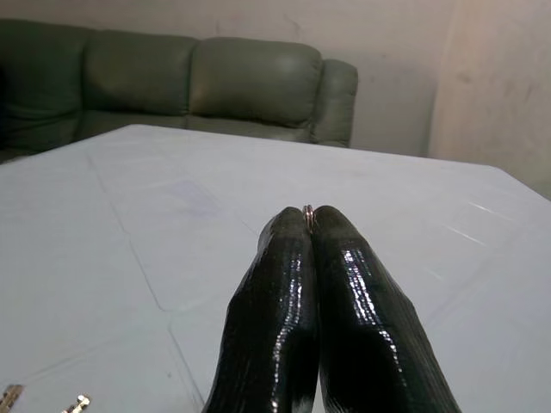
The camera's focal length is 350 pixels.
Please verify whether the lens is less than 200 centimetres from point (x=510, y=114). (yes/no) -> Yes.
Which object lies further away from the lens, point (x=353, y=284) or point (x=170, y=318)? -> I'd go with point (x=170, y=318).
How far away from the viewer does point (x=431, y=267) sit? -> Roughly 30.1 centimetres.
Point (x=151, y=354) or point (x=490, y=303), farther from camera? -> Point (x=490, y=303) is the more distant one.
